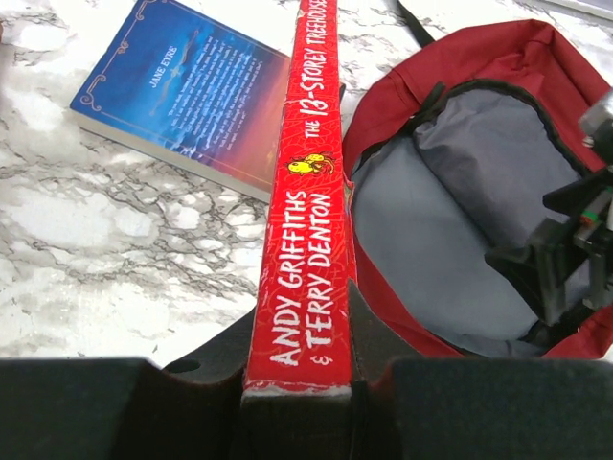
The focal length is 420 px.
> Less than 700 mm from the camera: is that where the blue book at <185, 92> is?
yes
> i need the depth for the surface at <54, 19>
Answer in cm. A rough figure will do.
40 cm
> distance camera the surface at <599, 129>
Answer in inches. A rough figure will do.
8 in
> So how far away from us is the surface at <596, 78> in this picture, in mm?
461 mm
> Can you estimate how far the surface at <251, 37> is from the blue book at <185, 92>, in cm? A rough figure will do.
9 cm
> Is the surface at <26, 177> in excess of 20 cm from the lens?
yes
